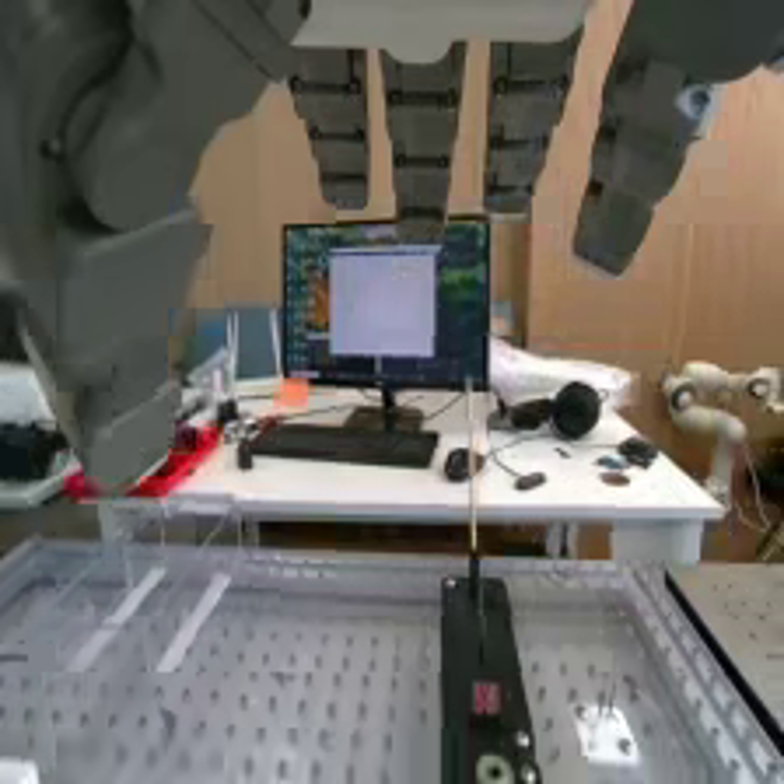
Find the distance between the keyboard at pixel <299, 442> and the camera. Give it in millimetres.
1125 millimetres

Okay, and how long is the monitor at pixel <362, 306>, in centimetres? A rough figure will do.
54 centimetres

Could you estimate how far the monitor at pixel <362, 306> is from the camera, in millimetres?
1253 millimetres

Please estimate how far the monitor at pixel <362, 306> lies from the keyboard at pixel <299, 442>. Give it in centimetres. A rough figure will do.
32 centimetres

